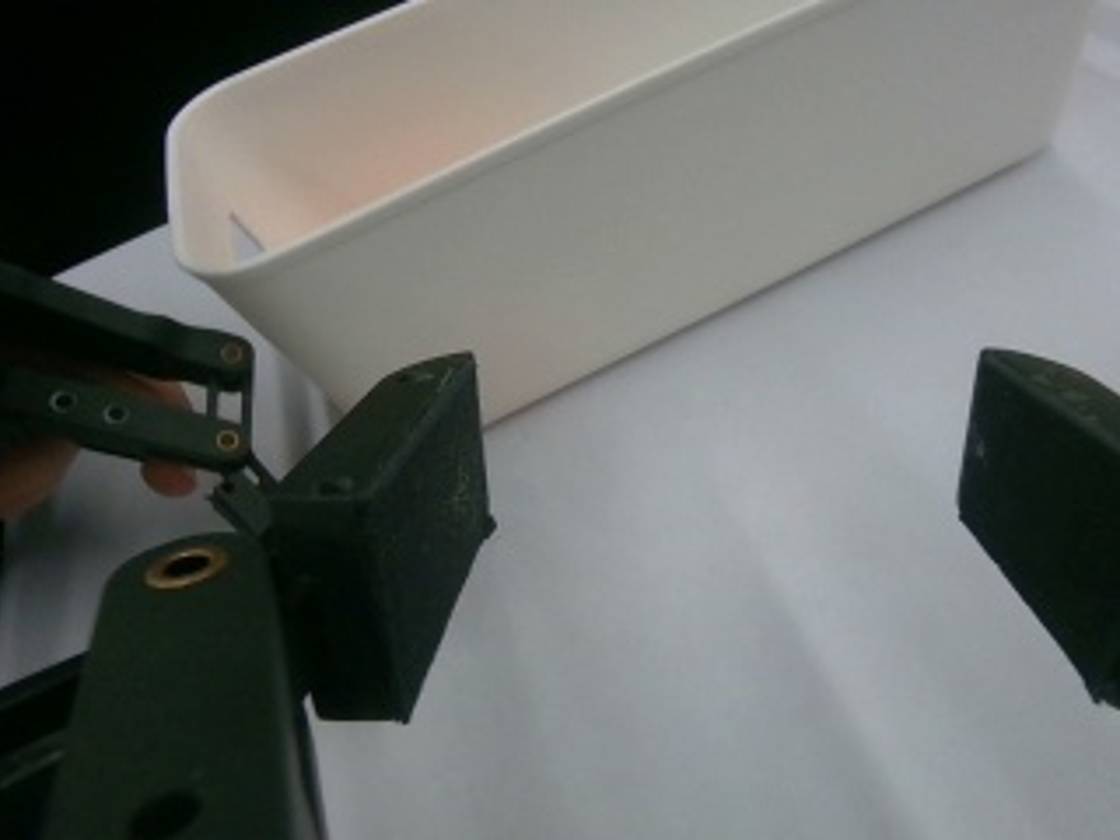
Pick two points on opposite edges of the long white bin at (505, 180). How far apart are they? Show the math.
Actual size ≈ 22.5 cm
Opposite edges: (169, 211), (915, 211)
Size in the image = 915 - 169 = 746 px
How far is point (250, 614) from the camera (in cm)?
6.4
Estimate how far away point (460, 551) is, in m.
0.096
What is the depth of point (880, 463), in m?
0.218
